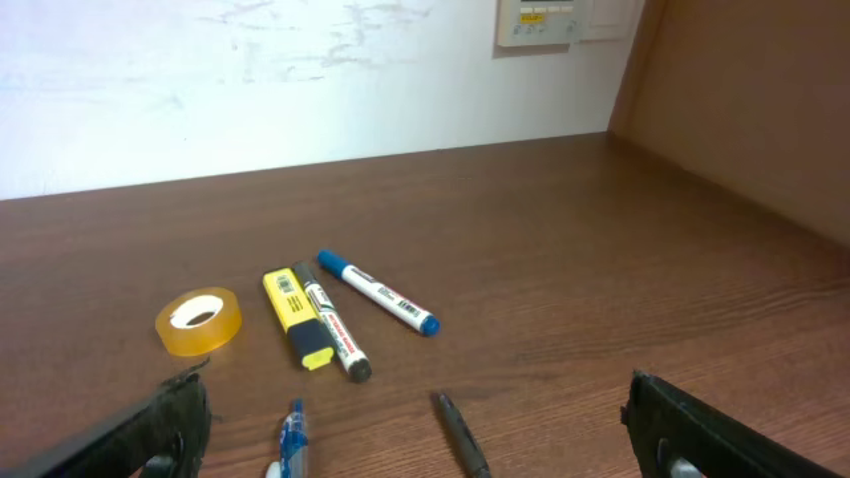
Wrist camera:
Measure how far the black pen at (468, 449) is from the gripper's fingertips. [m] Round it. Answer in JSON.
Answer: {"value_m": 0.17}
Say how far the tool tip is from the whiteboard marker at (417, 318). [m] Round it. Answer in JSON.
Answer: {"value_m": 0.23}
